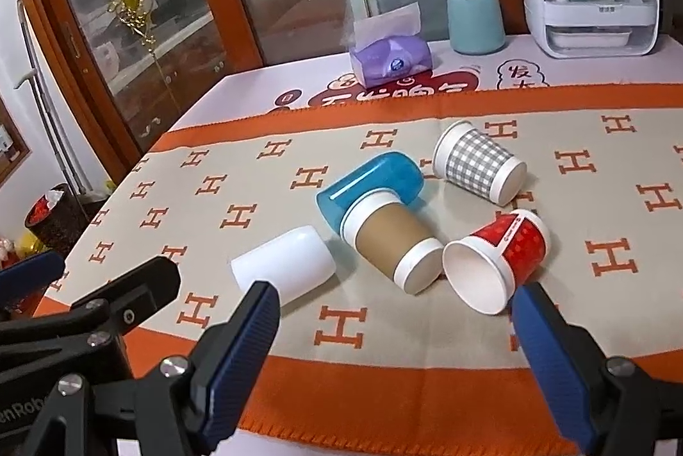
<question>Need the grey checked paper cup near 478,165's length. Give it in centimetres.</question>
<answer>10.2 centimeters</answer>
<question>width check, the grey checked paper cup near 478,165 vs 3 centimeters: is it wider
Answer yes or no.</question>
<answer>yes</answer>
<question>Need depth of the red paper cup near 489,263 from the camera. Give it in centimetres.</question>
<answer>28.6 centimeters</answer>
<question>For this image, determine the depth of the white plastic cup near 296,260. Give it in centimetres.</question>
<answer>35.1 centimeters</answer>
